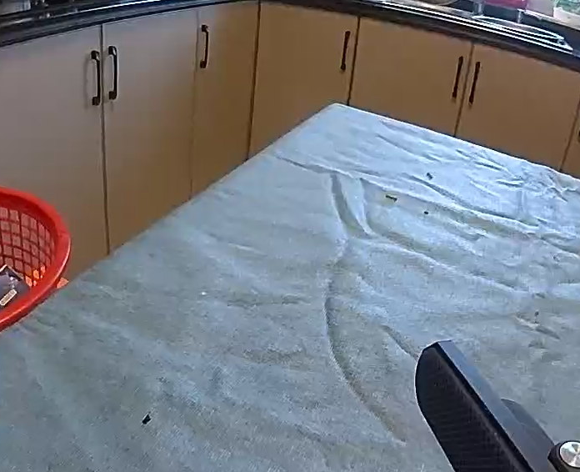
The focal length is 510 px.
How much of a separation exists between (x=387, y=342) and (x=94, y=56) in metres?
0.96

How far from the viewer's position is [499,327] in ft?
1.14

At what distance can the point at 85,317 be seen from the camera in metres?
0.29

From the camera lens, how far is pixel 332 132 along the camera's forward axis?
62.3 centimetres

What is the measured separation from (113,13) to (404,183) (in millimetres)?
828

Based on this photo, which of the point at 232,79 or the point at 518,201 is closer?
the point at 518,201

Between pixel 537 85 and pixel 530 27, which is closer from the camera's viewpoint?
pixel 537 85

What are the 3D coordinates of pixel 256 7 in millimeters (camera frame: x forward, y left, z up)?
(1587, 96, 761)

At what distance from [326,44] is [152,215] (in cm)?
77.7

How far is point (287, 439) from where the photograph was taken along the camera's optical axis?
24.7 cm

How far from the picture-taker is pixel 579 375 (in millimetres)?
312

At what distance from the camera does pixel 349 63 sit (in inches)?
62.11

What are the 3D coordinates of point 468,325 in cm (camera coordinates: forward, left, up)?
(34.4, -12.8, -6.4)

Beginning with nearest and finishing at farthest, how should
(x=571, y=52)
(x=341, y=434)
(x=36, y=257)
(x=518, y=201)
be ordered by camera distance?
(x=341, y=434), (x=36, y=257), (x=518, y=201), (x=571, y=52)

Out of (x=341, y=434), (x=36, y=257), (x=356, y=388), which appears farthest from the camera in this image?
(x=36, y=257)

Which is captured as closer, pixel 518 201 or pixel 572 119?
pixel 518 201

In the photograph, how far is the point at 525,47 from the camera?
1326mm

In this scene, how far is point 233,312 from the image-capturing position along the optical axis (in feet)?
1.06

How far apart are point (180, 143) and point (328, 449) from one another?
52.19 inches

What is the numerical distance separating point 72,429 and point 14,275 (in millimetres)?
137

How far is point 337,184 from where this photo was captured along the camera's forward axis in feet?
1.64

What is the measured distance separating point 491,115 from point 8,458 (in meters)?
1.54

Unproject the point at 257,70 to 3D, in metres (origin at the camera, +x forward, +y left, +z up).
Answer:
(1.720, 0.106, 0.575)
